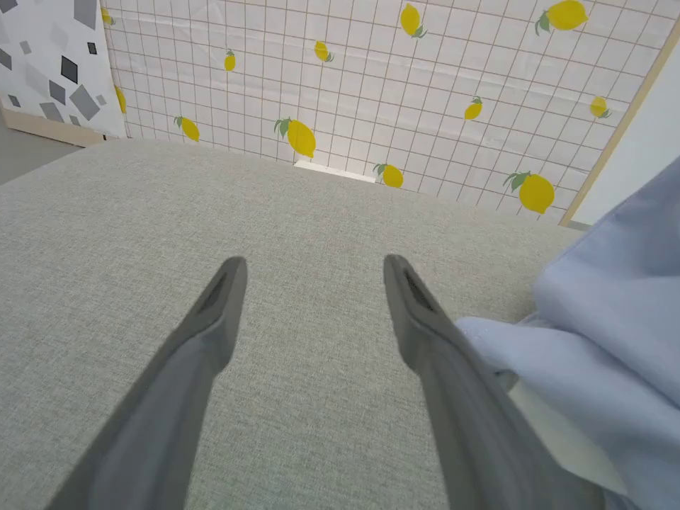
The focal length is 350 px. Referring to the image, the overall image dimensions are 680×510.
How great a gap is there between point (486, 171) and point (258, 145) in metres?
0.590

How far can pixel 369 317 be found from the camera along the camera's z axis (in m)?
0.228

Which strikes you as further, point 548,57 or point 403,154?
point 403,154

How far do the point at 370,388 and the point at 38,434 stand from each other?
0.161 meters

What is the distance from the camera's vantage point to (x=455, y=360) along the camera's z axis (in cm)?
7.5

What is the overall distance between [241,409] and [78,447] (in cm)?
7.4

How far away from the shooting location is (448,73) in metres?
0.755

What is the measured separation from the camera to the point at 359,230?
0.306m

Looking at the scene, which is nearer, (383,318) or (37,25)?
(383,318)

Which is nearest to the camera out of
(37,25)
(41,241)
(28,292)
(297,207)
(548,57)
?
(28,292)

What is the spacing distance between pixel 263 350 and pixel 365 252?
12.1 cm

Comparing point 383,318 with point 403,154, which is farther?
point 403,154

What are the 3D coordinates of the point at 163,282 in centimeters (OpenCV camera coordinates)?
(-11.8, 1.8, 22.1)

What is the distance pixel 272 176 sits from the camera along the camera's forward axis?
0.377m

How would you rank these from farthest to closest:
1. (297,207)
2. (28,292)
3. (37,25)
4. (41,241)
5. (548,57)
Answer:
(37,25) → (548,57) → (297,207) → (41,241) → (28,292)

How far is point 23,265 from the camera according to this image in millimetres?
212

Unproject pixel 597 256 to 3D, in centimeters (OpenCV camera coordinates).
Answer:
(15.8, 0.0, 22.7)

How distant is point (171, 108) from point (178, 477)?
3.529 feet

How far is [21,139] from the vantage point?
1056 mm

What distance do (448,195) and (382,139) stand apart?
22.6 cm

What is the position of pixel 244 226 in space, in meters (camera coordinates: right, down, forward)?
(-0.080, -0.024, 0.284)

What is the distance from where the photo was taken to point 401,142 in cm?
86.0

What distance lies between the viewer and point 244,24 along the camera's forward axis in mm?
763
